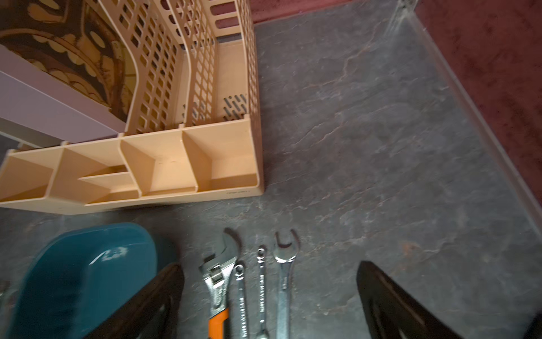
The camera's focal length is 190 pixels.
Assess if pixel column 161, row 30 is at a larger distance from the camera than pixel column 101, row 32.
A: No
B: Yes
B: Yes
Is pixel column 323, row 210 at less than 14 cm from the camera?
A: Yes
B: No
B: No
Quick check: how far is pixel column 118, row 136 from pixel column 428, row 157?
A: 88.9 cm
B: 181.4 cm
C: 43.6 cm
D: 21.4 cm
C: 43.6 cm
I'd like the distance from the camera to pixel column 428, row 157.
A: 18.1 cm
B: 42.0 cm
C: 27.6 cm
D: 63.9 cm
C: 27.6 cm
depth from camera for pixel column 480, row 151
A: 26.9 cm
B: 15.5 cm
A: 26.9 cm
